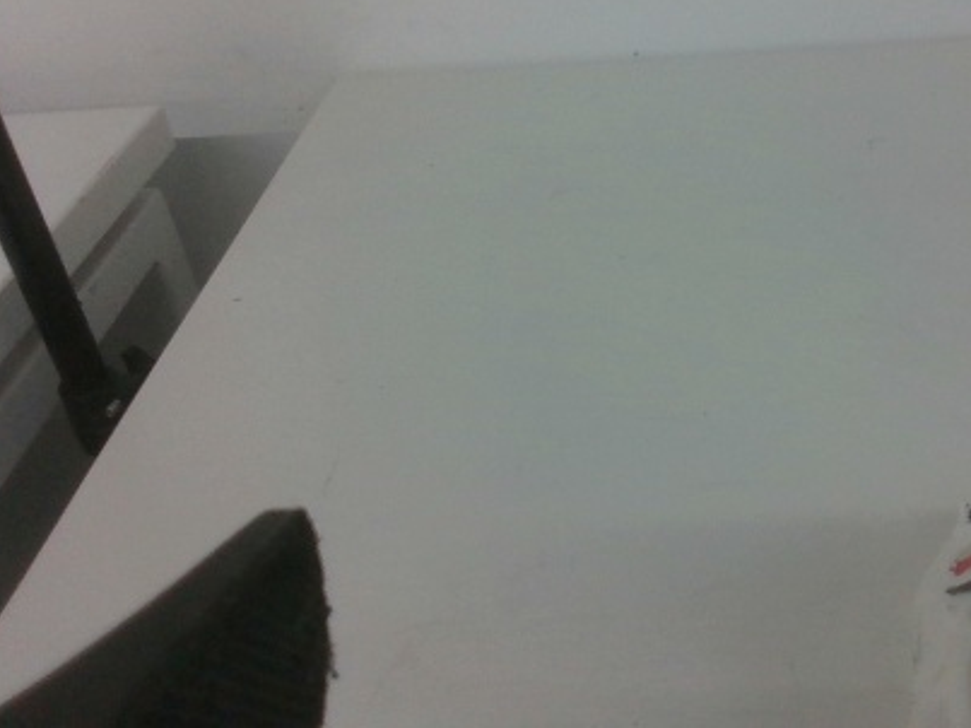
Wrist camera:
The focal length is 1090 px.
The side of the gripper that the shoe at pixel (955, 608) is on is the right.
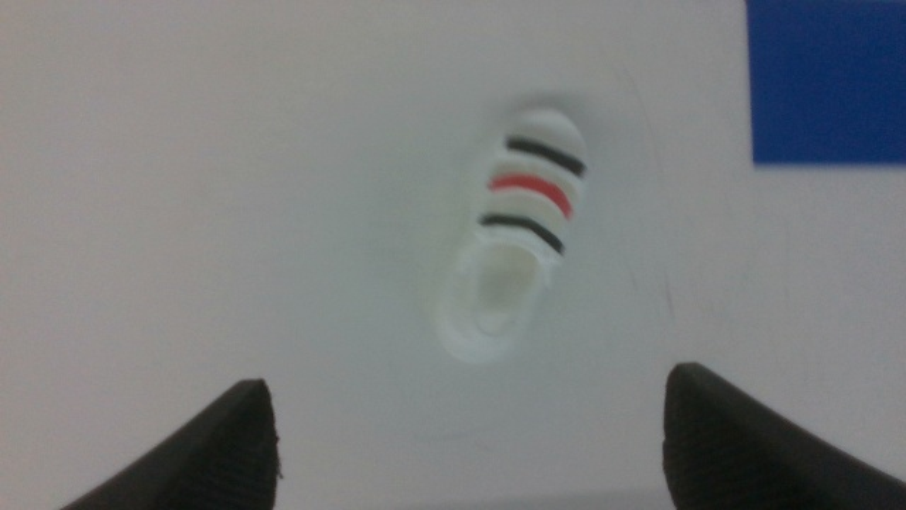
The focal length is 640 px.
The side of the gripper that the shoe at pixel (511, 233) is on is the right.
